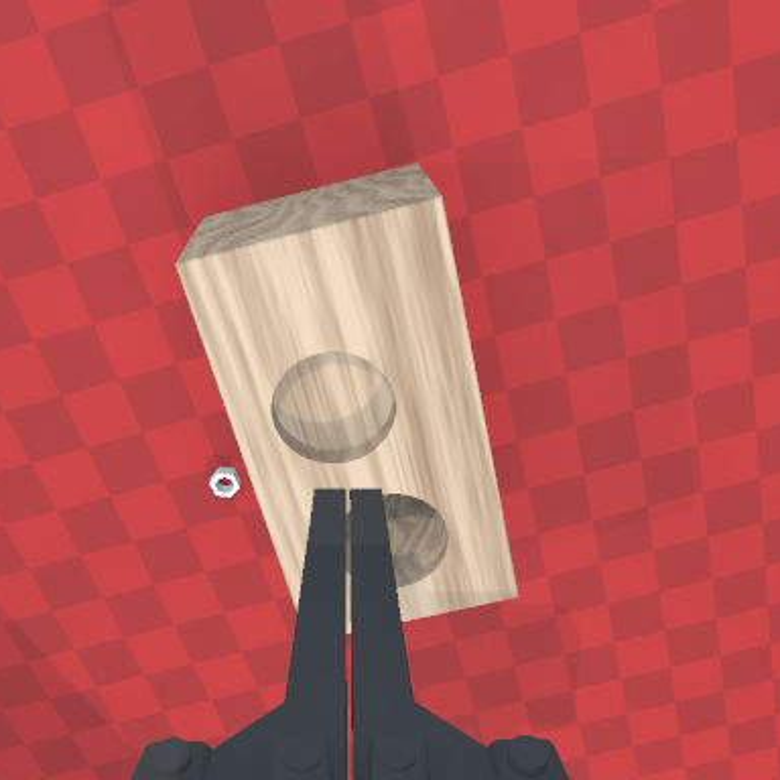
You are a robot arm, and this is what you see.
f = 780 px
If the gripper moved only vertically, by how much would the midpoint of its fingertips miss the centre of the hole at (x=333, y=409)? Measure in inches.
Approximately 0.5 inches

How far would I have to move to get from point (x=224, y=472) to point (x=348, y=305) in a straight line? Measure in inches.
Approximately 4.1 inches

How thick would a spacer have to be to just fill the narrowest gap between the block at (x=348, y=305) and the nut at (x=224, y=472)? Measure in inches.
Approximately 0.7 inches

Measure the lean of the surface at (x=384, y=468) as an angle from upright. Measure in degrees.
Approximately 90°

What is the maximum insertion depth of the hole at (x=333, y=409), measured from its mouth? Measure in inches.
Approximately 0.3 inches

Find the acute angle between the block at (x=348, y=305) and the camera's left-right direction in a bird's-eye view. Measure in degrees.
Approximately 78°

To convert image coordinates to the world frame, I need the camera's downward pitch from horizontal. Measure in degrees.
Approximately 65°

